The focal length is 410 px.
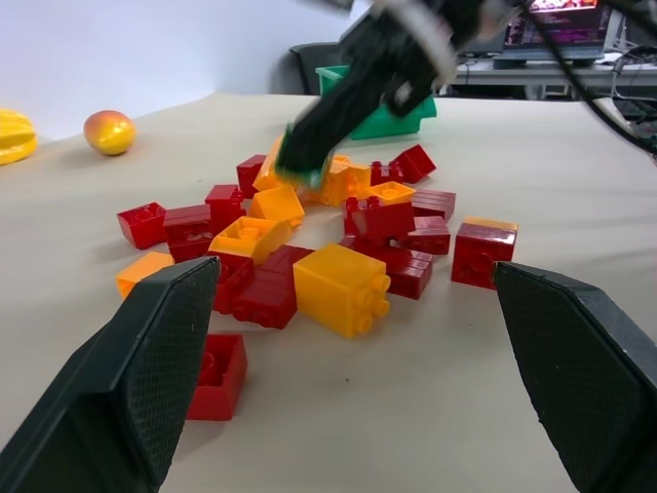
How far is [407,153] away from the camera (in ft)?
1.182

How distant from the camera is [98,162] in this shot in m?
0.523

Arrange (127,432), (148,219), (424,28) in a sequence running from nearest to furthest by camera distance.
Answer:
1. (127,432)
2. (424,28)
3. (148,219)

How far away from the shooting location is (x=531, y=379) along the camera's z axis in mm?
84

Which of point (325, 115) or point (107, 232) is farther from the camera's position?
point (107, 232)

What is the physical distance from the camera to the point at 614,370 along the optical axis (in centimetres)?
6.2

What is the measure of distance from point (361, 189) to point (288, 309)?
0.159 m

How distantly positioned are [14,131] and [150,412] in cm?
64.7

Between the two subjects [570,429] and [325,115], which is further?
[325,115]

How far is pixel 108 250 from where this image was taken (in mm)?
312

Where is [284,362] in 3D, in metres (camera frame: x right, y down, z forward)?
(-0.021, 0.056, 0.198)

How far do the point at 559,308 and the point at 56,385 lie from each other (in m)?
0.085

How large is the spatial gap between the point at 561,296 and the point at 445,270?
0.607ft

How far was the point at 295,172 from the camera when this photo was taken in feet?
0.759

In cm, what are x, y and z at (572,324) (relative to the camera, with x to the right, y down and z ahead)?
(4.3, 1.4, 7.1)

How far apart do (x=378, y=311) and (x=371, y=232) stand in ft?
0.185

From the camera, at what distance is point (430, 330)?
213 mm

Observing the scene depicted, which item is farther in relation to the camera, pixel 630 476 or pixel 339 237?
pixel 339 237

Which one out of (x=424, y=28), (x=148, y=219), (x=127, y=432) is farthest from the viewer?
(x=148, y=219)

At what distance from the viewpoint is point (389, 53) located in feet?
0.633

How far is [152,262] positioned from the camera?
0.220 metres

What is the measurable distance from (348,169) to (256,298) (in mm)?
163

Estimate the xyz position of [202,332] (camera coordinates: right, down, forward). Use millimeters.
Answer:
(-28, 19, 91)
